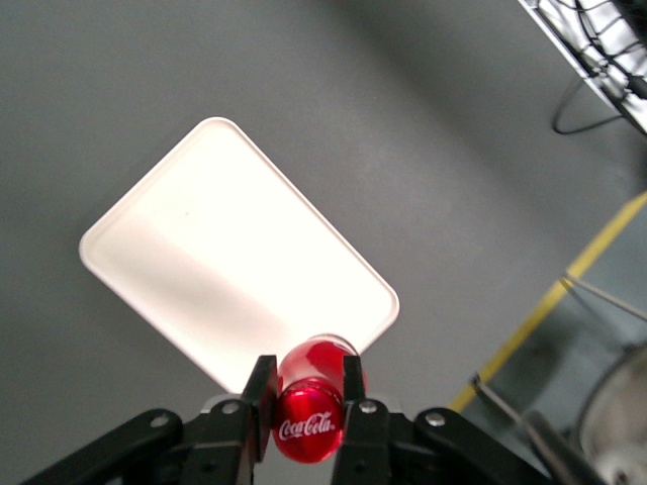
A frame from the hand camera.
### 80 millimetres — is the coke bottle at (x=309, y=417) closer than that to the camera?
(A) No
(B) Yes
A

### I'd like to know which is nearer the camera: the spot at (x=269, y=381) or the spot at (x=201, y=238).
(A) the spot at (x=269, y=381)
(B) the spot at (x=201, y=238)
A

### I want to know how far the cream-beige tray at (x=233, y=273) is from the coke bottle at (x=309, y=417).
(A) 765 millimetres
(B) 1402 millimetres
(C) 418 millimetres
C

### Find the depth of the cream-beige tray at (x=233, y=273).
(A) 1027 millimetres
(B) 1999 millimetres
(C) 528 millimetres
C

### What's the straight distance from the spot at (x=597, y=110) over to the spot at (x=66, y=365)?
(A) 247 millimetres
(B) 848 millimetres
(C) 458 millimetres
B

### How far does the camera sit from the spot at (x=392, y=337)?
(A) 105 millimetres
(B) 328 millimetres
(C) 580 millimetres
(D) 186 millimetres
C

